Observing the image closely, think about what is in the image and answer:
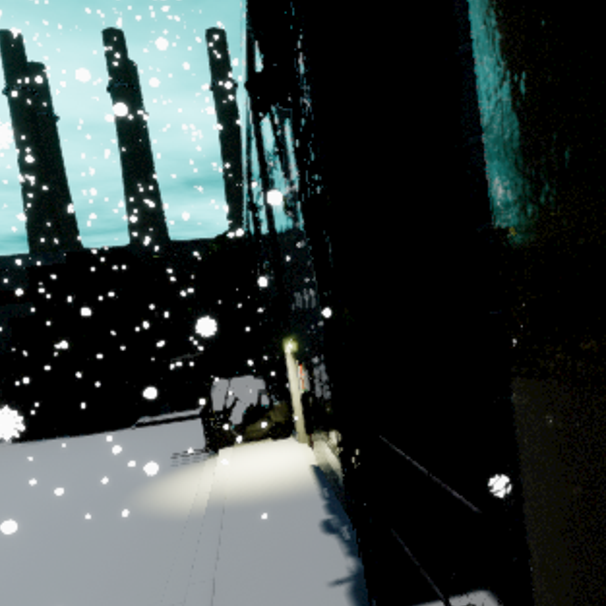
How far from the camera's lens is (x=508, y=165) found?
2327 mm

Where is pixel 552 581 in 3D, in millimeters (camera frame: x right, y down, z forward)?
(1003, 1123, 2253)

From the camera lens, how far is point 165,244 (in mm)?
50144

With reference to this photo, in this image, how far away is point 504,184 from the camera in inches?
93.6

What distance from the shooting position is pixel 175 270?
50.4 metres

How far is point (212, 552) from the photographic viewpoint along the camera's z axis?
9366 millimetres

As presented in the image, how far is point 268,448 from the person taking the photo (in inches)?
689

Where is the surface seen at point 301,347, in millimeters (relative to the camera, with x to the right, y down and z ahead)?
(53, 1108, 14799)

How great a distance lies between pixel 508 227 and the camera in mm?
2376

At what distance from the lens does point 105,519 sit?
1357 cm

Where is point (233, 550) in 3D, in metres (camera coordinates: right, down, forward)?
(-1.01, 3.79, 9.37)

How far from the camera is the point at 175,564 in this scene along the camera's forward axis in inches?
386
